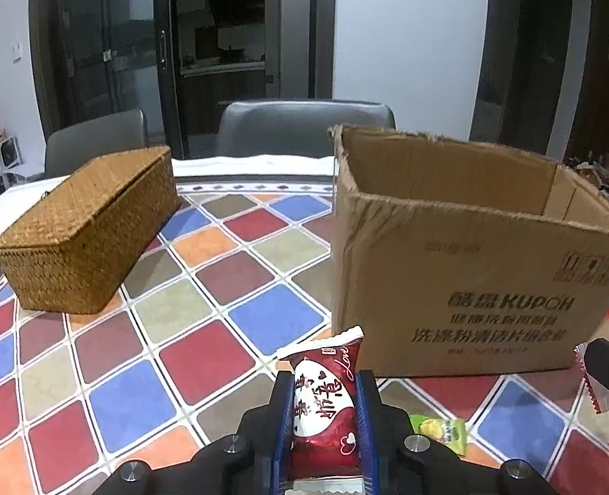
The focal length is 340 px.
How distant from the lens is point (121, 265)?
0.344 m

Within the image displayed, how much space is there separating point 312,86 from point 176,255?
1.134m

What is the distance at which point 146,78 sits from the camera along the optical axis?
2.462 m

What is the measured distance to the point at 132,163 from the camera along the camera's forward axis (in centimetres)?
40.8

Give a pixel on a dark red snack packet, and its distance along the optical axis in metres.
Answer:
(326, 405), 0.096 metres

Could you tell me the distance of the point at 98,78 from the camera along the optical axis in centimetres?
135.4

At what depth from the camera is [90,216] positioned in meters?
0.288

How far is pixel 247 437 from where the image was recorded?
73 mm

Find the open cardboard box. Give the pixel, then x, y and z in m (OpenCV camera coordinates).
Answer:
[482,274], at (0.101, 0.013, 0.174)

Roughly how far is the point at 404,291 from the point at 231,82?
3.393 meters

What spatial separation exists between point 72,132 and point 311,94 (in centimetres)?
92.8

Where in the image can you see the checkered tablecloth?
(137, 399)

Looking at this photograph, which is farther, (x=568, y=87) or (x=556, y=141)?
(x=556, y=141)

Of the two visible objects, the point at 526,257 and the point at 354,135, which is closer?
the point at 526,257

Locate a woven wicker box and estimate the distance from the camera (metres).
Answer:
[93, 235], 0.293 metres

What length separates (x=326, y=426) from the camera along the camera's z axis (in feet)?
0.299

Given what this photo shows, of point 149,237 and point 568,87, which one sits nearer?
point 149,237

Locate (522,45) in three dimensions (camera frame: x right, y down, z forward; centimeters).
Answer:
(203.8, -208.1, 234.4)

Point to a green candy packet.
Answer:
[441, 432]

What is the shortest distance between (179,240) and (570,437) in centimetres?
47.2

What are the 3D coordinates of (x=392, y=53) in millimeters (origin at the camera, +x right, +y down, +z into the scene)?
(323, -771, 1131)

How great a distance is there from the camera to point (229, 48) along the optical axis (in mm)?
3133
